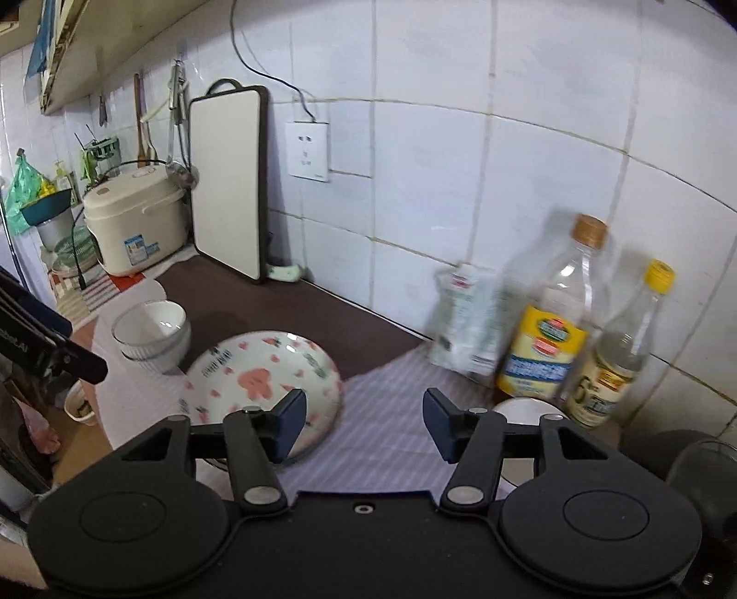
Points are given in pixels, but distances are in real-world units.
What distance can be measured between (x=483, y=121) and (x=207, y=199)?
54.9 cm

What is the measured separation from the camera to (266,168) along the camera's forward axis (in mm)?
521

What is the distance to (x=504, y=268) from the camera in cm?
36.8

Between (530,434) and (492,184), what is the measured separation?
1.020 feet

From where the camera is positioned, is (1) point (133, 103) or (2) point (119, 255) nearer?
(2) point (119, 255)

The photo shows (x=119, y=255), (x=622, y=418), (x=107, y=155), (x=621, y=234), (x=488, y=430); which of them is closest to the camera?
(x=488, y=430)

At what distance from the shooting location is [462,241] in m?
0.386

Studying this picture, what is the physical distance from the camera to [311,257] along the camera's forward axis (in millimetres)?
578

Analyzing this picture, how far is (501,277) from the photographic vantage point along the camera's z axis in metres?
0.375

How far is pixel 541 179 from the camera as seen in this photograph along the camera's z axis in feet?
0.937

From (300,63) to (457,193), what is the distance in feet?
0.945

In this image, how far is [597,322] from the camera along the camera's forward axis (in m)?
0.296

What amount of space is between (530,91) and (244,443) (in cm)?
35.3

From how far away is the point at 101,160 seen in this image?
2.957ft

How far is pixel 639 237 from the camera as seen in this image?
246mm

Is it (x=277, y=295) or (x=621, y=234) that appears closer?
(x=621, y=234)

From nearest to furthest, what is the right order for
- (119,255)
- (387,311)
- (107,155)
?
(387,311) < (119,255) < (107,155)

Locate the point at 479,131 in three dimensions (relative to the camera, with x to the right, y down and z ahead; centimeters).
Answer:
(12.0, -19.4, 29.7)

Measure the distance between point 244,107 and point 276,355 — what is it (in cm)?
39.7

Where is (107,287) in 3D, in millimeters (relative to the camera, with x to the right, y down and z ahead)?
(-588, -73, 618)

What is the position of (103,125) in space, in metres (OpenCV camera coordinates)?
(-1.097, -0.819, 0.940)

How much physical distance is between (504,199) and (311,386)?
30.5cm

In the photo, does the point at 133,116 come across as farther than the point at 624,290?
Yes
